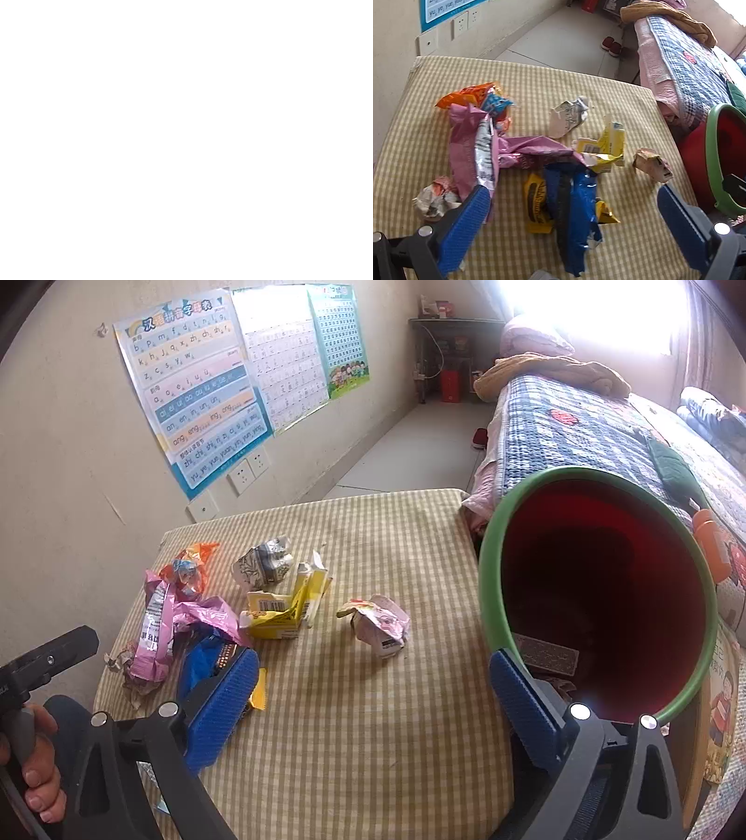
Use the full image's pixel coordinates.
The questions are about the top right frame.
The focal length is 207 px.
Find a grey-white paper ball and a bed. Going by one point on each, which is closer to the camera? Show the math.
Grey-white paper ball: pixel (570, 118), depth ≈ 30.0 cm
Bed: pixel (693, 74), depth ≈ 62.6 cm
Compare the depths: 30.0 < 62.6
Answer: grey-white paper ball
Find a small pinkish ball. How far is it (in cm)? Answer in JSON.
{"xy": [653, 164], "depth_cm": 31.3}
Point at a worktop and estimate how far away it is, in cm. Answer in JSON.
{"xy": [609, 97], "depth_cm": 43.7}
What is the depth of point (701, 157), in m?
0.347
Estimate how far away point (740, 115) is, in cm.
38.2
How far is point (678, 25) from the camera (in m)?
1.188
